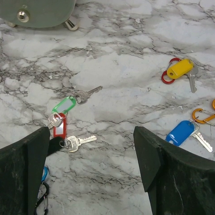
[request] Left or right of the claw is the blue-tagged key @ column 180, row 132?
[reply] Easy: right.
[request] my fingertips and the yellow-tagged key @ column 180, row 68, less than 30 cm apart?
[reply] Yes
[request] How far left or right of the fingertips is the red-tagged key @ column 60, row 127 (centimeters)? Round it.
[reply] 6 cm to the left to line up with the red-tagged key @ column 60, row 127.
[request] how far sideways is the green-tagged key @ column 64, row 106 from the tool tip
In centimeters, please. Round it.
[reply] Close to 5 cm to the left.
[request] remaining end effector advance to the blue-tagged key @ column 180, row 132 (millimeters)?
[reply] Looks like 55 mm.
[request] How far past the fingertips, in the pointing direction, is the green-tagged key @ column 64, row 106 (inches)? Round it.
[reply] The green-tagged key @ column 64, row 106 is 5 in ahead.
